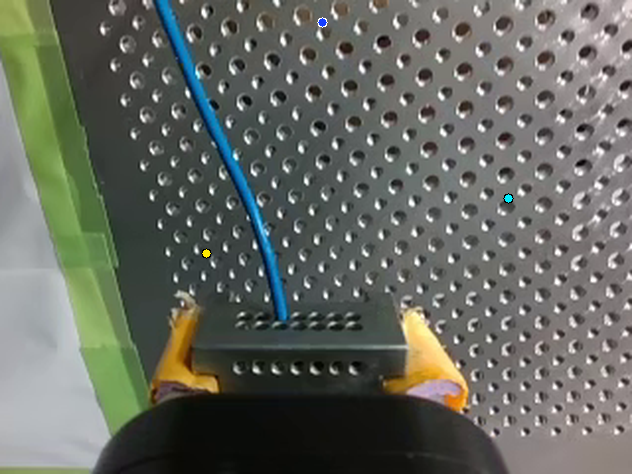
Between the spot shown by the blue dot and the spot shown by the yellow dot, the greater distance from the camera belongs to the spot shown by the yellow dot.
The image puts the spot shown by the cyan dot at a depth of 34.7 cm.
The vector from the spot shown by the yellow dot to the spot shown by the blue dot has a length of 16.0 cm.
